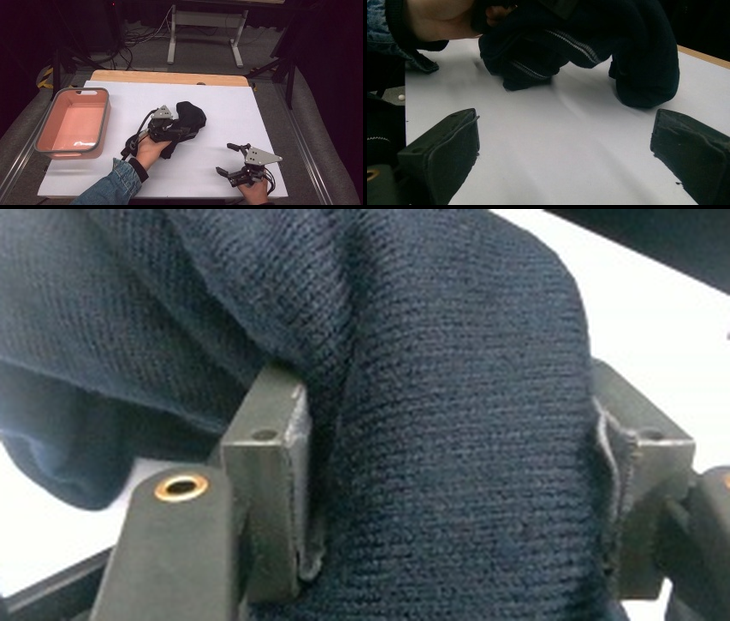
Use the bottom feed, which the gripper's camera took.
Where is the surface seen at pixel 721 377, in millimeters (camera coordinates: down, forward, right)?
(-21, 321, 207)

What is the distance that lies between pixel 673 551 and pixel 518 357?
36mm

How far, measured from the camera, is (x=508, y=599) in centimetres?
8.3

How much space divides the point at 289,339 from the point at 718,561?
0.07 m

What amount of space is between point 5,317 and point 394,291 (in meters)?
0.08

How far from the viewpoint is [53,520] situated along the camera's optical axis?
0.658 feet

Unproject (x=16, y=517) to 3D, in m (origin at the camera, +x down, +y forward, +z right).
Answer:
(0.035, 0.199, -0.118)

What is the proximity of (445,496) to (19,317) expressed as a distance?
93 millimetres

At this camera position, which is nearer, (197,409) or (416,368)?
(416,368)

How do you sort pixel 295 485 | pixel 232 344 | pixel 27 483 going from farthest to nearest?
pixel 27 483, pixel 232 344, pixel 295 485

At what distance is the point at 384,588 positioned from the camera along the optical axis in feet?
0.28

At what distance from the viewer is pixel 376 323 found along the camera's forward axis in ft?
0.29

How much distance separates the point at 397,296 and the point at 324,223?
19 mm

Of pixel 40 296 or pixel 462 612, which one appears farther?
pixel 40 296

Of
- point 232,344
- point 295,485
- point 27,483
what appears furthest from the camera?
point 27,483

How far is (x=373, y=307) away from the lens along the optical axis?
9.0 centimetres

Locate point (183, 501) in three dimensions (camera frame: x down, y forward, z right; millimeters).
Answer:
(11, 72, -23)

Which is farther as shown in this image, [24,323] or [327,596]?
[24,323]

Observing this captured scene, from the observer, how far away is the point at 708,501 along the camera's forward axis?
0.226 ft

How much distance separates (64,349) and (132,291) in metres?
0.02

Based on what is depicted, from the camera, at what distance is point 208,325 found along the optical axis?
10.6cm

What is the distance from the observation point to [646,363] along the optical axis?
0.32m

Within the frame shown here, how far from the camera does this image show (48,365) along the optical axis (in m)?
0.12
